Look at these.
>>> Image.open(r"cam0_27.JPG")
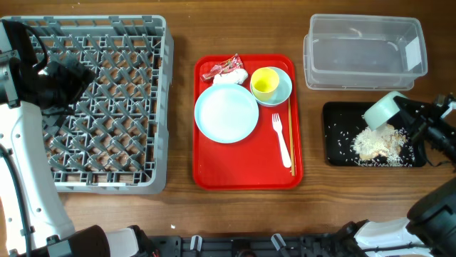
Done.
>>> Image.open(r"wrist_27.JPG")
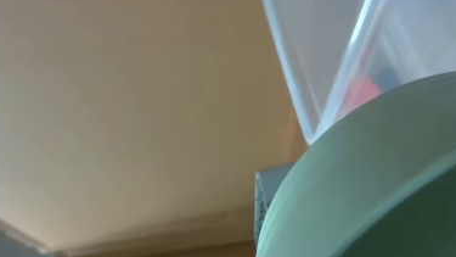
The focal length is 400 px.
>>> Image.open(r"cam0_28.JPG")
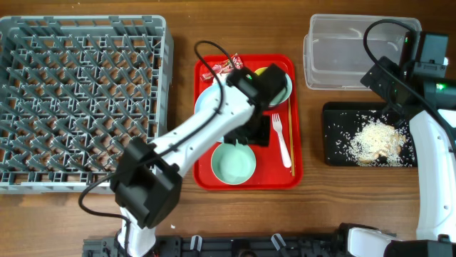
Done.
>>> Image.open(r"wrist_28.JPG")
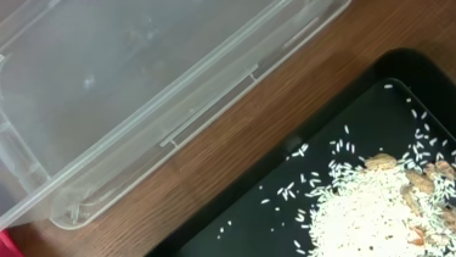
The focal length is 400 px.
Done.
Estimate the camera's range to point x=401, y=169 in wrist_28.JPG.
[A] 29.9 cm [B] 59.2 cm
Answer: A
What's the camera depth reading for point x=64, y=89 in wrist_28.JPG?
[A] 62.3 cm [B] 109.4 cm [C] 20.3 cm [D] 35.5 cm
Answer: D
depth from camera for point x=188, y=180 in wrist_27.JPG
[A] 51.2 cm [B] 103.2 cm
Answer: B
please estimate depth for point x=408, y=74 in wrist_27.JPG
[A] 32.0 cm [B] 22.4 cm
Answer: A
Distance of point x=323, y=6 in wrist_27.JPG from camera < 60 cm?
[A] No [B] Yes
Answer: B
